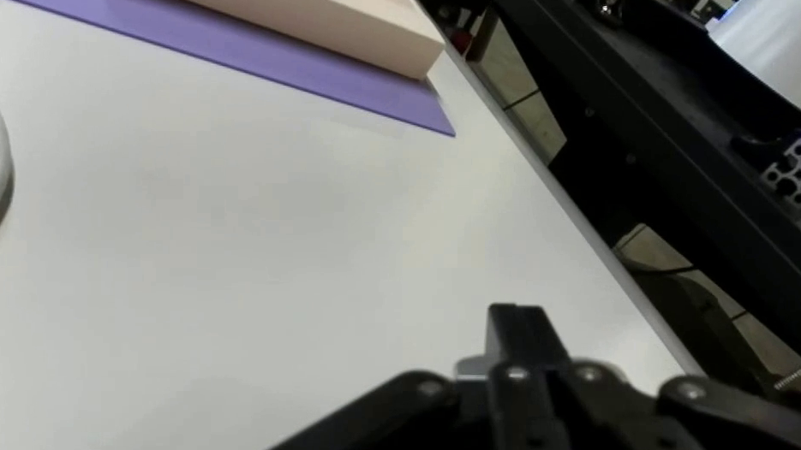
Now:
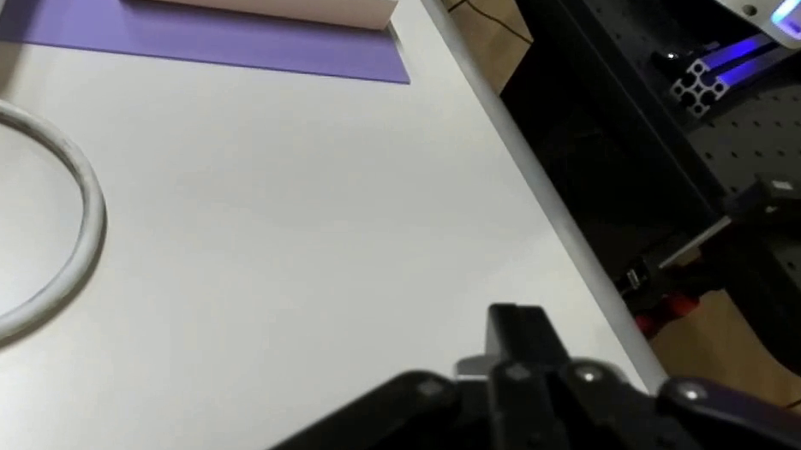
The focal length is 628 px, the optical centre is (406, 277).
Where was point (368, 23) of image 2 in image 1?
[405, 69]
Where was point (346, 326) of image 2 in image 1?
hidden
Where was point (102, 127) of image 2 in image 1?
[38, 89]
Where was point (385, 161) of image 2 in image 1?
[430, 207]
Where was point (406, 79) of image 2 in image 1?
[450, 131]
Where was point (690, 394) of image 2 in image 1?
on the gripper
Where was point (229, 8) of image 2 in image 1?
[241, 15]
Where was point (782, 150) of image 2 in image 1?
out of view
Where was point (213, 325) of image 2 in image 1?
[162, 384]
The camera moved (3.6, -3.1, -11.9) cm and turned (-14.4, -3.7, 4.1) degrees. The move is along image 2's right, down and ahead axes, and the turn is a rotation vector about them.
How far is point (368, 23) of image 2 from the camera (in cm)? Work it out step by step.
In image 1: (405, 69)
Lens distortion: small
Corrected for the turn = (405, 69) rotated by (14.4, 3.7, -4.1) degrees = (425, -128)
Disparity in y = -128 - 23 = -151 px
Pixels from centre = -128 - 277 = -405 px
Depth = (focal length · move down - pixels from centre · move ahead) / disparity = (628 · (-3.1) - (-405) · (-11.9)) / (-151) = (-1946.8 - 4819.5) / (-151) = -6766.3 / (-151) = 44.8 cm
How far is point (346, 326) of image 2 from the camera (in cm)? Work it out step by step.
In image 1: hidden, so can't triangulate
Depth ≈ 30.9 cm
